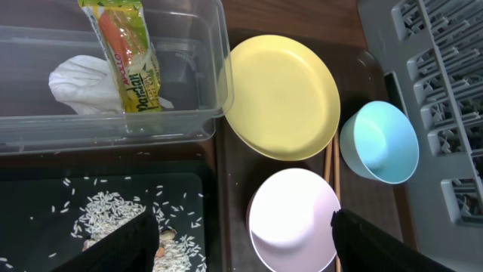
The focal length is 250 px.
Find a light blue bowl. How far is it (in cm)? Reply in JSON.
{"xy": [379, 146], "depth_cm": 39.0}
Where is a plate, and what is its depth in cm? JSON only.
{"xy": [284, 113], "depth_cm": 35.1}
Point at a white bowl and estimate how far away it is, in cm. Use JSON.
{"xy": [294, 203], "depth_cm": 31.9}
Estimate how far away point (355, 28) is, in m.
0.446
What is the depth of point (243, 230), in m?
0.298
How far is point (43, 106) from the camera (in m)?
0.260
